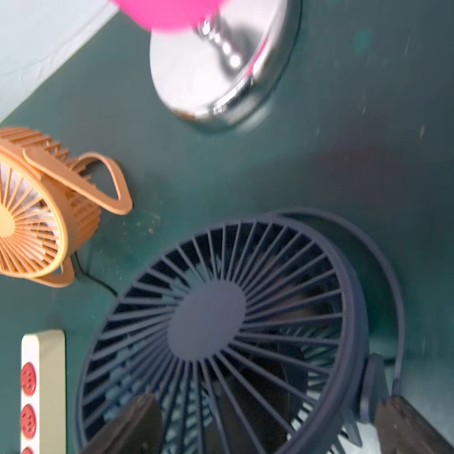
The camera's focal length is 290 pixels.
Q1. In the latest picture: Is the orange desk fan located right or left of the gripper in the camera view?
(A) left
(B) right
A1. A

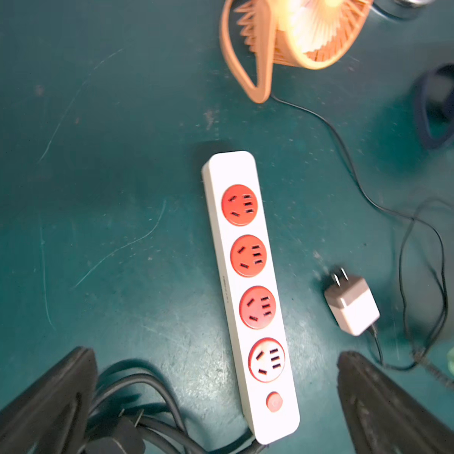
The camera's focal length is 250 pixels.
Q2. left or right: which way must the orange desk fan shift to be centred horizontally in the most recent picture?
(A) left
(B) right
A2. A

